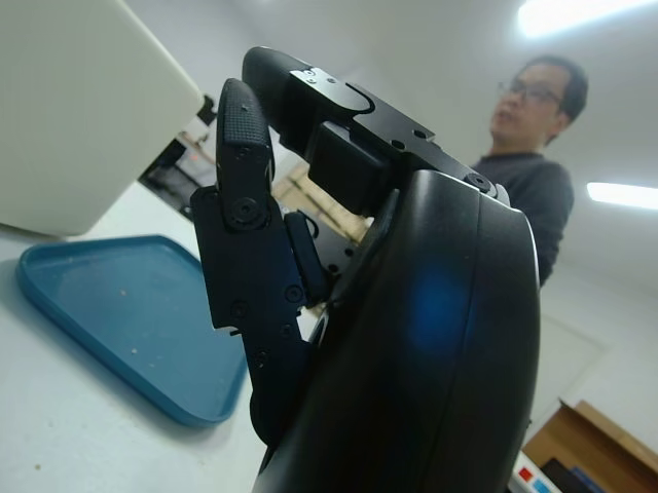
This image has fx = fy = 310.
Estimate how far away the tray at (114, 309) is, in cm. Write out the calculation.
True size ≈ 18.2 cm
Edges: (66, 242), (241, 387)
Apparent size = √((241 - 66)² + (387 - 242)²) = 227 px
Distance = focal length × true size / apparent size = 310 × 18.2 / 227 = 24.9 cm
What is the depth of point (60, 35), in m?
0.172
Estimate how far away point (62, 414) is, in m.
0.144
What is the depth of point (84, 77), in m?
0.197
